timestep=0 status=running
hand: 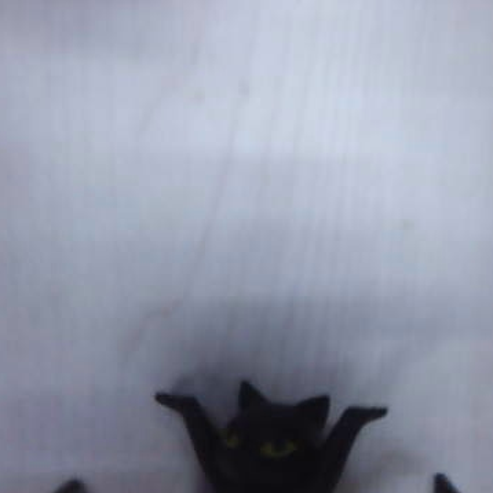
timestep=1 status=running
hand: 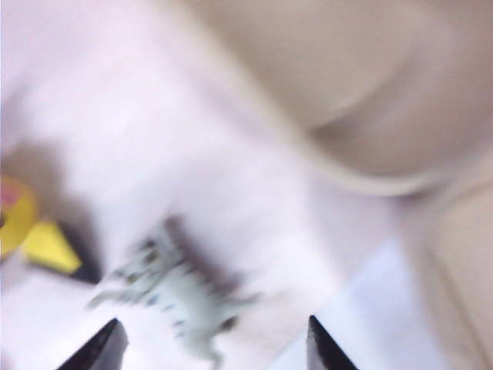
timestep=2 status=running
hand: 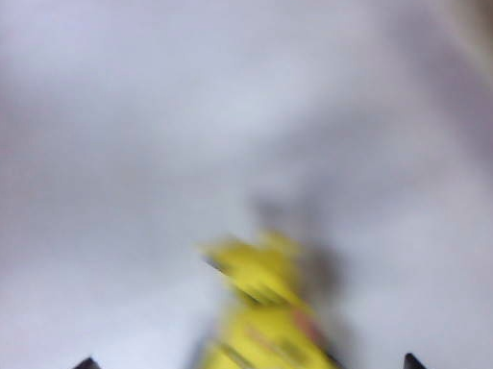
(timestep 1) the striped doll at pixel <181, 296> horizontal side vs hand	left
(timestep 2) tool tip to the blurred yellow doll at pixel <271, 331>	5.6 cm
